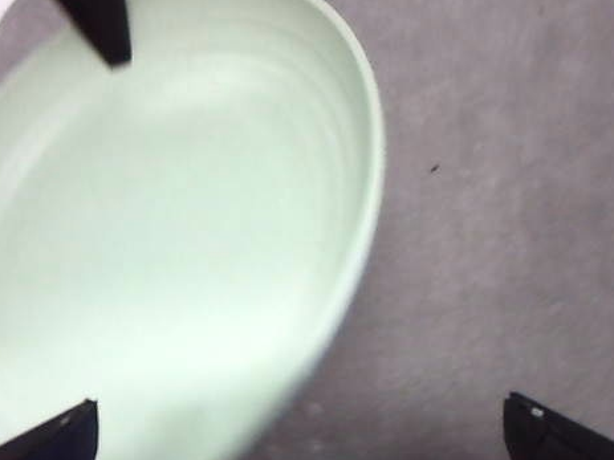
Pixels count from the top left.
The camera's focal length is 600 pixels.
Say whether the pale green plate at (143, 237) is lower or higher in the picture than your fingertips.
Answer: higher
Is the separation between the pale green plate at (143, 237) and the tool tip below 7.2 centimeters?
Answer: no
